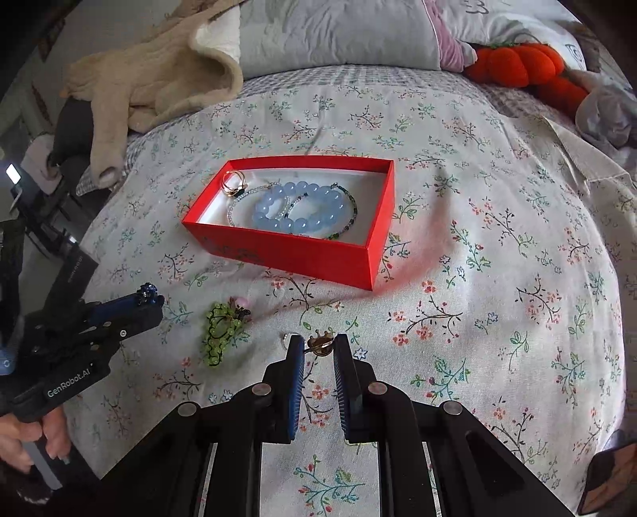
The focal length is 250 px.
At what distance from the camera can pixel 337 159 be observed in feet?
0.638

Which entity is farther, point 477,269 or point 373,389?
point 477,269

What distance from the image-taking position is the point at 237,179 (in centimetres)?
24.2

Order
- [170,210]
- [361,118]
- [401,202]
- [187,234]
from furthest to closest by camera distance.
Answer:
[361,118] → [170,210] → [187,234] → [401,202]

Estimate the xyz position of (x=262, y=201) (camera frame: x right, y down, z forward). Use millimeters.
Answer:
(-51, -69, 205)

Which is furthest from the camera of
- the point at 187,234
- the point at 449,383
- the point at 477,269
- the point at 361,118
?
the point at 361,118

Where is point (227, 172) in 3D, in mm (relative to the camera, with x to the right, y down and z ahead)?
(-101, -118, 238)

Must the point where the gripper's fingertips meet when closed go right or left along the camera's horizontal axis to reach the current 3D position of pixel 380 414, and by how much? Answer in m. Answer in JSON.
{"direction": "right", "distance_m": 0.018}

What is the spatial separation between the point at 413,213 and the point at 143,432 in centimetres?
34.0

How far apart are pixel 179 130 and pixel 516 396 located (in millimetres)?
728

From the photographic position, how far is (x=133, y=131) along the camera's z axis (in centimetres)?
65.7

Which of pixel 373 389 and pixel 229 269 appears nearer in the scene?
pixel 373 389

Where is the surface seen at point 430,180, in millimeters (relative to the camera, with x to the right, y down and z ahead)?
(123, -110, 237)

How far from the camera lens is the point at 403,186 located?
237mm

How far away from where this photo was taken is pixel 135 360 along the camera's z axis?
0.195 m

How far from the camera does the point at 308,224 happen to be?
0.182 m

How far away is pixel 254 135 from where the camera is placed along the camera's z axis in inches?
15.12

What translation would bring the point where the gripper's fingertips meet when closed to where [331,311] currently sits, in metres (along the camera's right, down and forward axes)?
(0.008, -0.014, 0.050)

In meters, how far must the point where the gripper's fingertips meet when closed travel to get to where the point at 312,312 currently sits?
0.054

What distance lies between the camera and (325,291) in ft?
0.641

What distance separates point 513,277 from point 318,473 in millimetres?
221

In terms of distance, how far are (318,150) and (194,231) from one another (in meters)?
0.195

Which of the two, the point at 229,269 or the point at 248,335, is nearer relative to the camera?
the point at 248,335

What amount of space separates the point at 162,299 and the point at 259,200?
127 mm

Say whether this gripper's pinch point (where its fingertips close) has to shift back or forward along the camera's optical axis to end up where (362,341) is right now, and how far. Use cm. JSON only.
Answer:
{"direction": "forward", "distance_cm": 4.5}

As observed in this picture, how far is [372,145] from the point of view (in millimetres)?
298

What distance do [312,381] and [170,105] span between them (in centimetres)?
90.9
